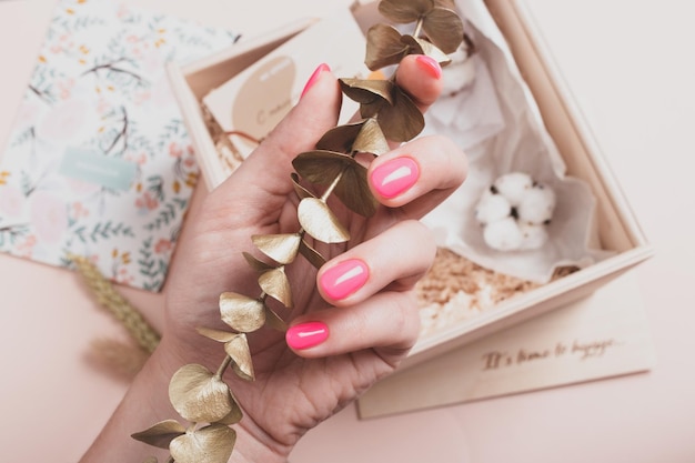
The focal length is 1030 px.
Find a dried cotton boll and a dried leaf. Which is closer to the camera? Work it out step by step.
Dried cotton boll: pixel (515, 212), depth ≈ 51.0 cm
Dried leaf: pixel (346, 181), depth ≈ 29.7 cm
Comparison: 29.7 < 51.0
Answer: dried leaf
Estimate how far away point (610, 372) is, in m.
0.518
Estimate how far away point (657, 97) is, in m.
0.536
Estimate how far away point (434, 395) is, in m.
0.516
